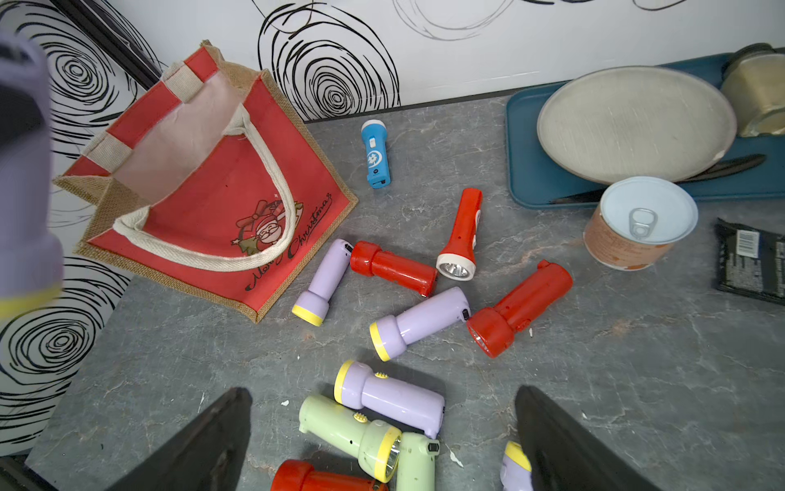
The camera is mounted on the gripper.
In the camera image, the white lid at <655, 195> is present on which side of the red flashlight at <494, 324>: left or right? Right.
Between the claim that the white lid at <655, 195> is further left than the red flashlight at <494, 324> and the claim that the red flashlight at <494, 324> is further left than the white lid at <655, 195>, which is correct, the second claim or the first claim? The second claim.
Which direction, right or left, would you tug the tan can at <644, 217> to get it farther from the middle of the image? Right.
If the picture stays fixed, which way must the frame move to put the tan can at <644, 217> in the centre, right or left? Right.
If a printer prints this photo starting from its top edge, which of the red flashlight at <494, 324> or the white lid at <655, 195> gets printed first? The white lid.
